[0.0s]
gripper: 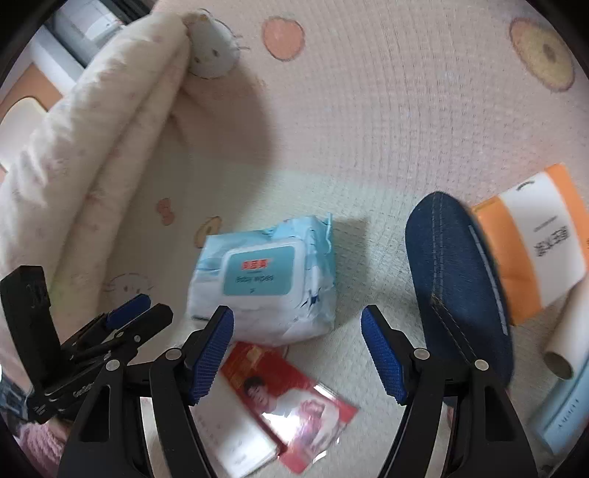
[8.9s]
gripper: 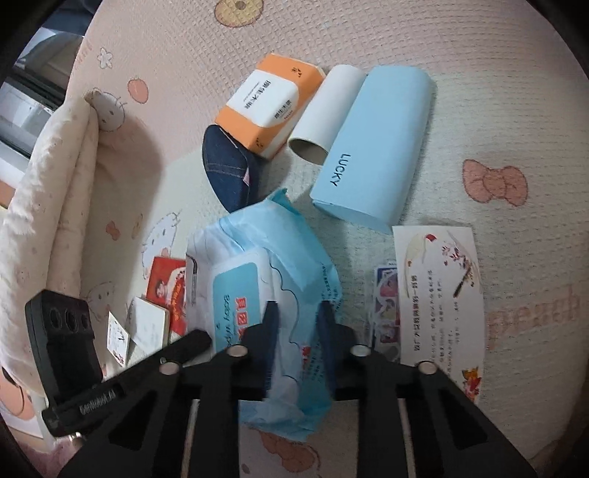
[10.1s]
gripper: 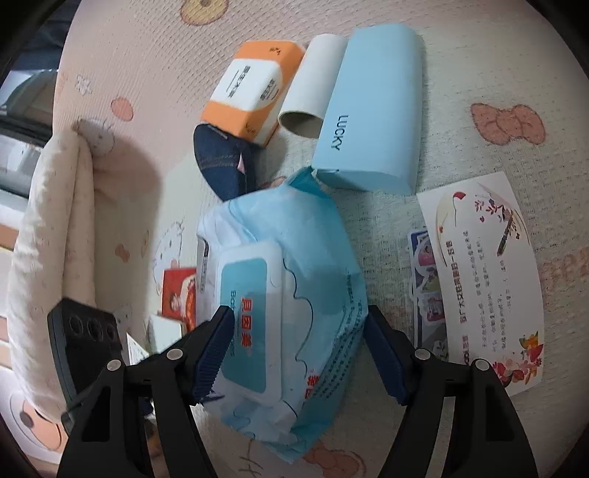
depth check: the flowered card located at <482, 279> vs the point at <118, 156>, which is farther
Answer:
the point at <118, 156>
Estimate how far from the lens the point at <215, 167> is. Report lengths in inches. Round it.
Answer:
about 7 in
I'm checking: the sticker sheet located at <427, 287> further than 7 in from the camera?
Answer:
no
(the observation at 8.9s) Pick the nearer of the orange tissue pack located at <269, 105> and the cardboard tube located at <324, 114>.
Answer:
the cardboard tube
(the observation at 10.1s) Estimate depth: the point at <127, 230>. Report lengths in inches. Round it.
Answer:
about 19 in
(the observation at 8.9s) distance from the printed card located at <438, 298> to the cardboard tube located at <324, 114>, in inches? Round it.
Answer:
about 6 in
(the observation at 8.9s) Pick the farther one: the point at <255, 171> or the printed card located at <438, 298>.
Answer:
the point at <255, 171>
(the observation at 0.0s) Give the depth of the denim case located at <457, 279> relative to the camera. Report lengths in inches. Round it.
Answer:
about 4 in
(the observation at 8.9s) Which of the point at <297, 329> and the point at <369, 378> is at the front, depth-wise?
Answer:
the point at <369, 378>
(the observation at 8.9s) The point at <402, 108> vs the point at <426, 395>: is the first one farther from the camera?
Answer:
yes
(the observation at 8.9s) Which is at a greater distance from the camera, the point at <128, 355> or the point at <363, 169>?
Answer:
the point at <128, 355>
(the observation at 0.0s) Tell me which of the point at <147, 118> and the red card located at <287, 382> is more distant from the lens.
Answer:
the point at <147, 118>
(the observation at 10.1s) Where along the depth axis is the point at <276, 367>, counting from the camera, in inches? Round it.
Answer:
about 4 in
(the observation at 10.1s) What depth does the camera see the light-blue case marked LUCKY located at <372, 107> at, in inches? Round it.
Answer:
about 4 in
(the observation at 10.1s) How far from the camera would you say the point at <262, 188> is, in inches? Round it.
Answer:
about 7 in
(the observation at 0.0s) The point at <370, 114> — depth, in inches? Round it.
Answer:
about 7 in
